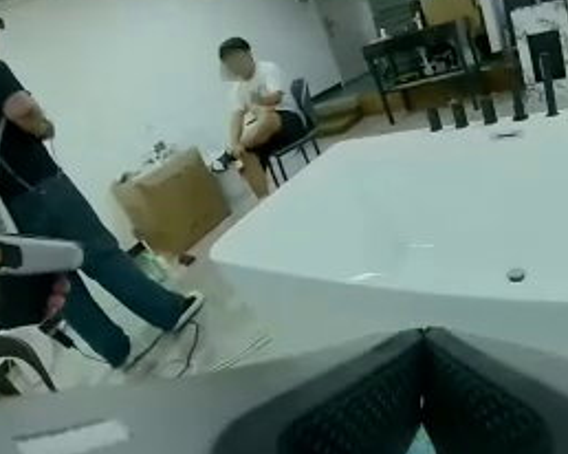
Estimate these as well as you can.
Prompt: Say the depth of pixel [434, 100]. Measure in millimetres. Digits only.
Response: 3144

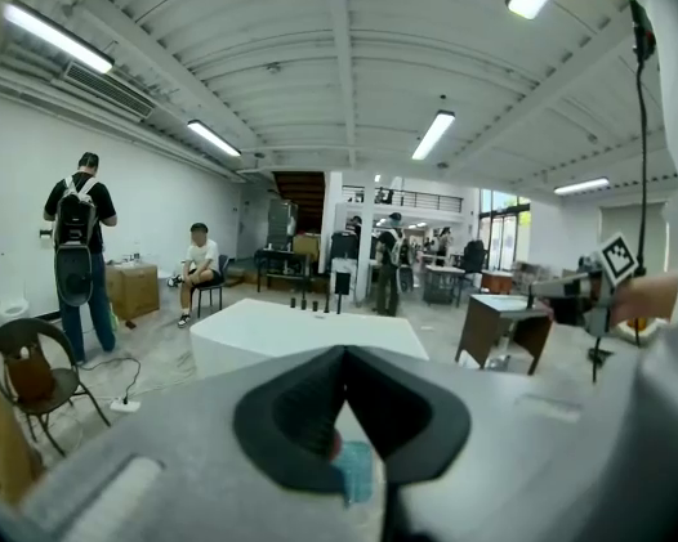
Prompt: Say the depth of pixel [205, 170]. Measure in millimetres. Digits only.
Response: 3532

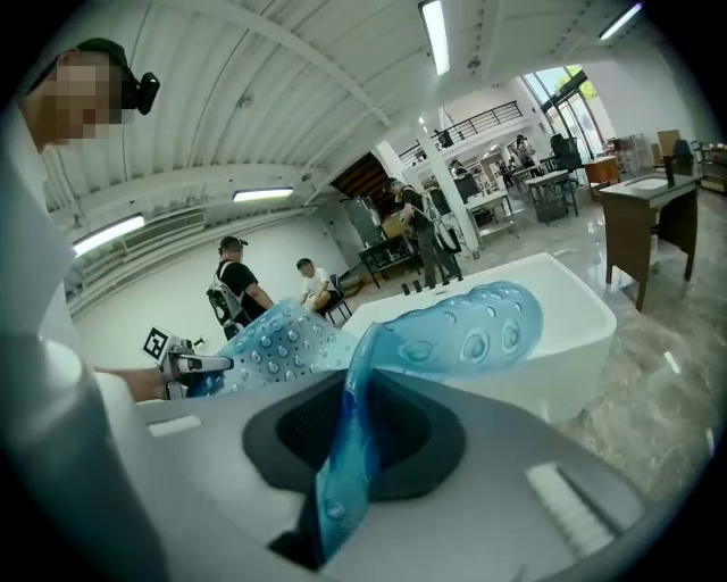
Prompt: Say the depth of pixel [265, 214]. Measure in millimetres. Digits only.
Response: 3520

